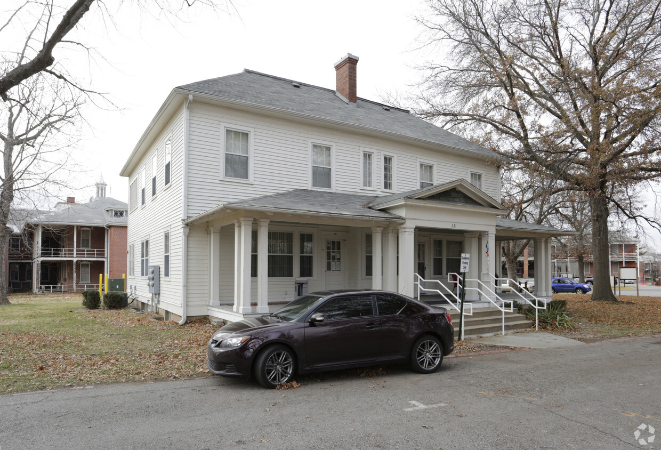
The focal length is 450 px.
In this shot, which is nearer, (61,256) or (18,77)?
(18,77)

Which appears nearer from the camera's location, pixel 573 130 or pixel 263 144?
pixel 263 144

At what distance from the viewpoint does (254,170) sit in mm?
14062

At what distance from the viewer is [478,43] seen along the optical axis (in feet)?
72.1

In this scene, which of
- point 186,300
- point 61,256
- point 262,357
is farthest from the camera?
point 61,256

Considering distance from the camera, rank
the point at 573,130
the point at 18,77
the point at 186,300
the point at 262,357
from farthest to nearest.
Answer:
the point at 573,130 > the point at 186,300 > the point at 18,77 > the point at 262,357

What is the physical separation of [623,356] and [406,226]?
598cm

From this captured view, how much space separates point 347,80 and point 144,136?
8.42 meters

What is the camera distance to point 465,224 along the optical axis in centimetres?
1416

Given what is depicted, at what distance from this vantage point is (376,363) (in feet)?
24.8

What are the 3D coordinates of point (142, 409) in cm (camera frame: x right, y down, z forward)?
(-245, 239, 583)

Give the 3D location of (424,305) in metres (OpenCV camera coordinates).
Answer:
(1.76, 1.51, 8.38)

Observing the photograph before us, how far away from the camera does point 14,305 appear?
24156 mm

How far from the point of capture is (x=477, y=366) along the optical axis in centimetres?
866

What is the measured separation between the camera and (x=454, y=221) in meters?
13.9

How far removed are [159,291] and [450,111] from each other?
1713 cm

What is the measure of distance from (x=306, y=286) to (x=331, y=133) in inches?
211

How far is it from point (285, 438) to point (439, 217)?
9.88 metres

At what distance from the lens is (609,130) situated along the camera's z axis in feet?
59.4

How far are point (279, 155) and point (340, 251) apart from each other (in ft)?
13.6

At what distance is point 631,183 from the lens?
19.5 metres

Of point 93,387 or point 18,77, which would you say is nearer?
point 93,387

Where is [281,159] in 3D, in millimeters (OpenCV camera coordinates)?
(-1589, -2145, 14609)
